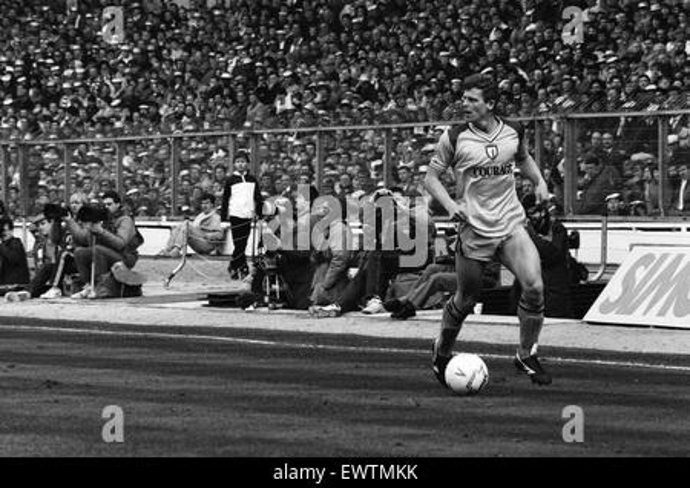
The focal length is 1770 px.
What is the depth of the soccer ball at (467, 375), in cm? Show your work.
Endpoints: (444, 373), (489, 374)
Actual size ≈ 30.9 cm
Size in pixels = √((489 − 444)² + (374 − 373)²) = 45 px
Distance from the camera = focal length × actual size / size in pixels = 1770 × 30.9 / 45 = 1215.4 cm
